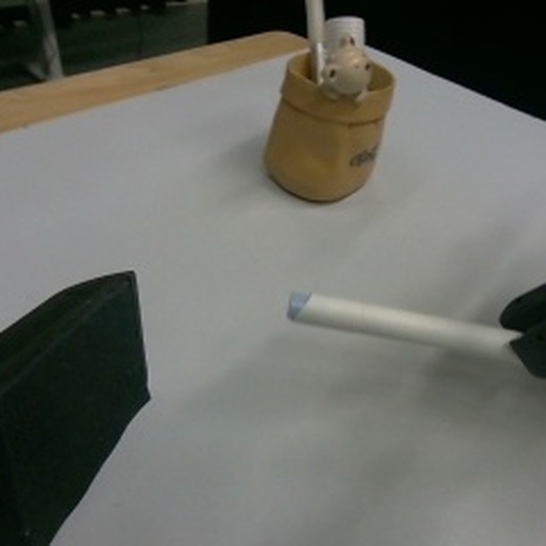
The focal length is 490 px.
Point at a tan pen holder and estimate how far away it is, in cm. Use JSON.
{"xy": [326, 130], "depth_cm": 30.6}
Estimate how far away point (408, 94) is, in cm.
51.4
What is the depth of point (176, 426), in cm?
20.3
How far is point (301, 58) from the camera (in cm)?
32.9
